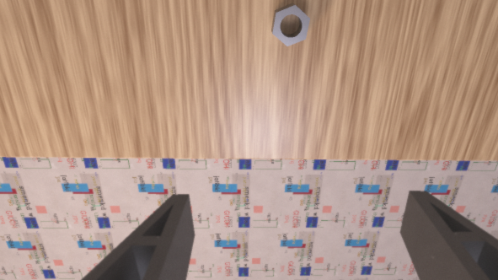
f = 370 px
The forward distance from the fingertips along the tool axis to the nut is 26.8 cm.
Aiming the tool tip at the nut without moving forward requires 2.6 cm right and 0.8 cm up.
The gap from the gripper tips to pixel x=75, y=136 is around 36.2 cm.
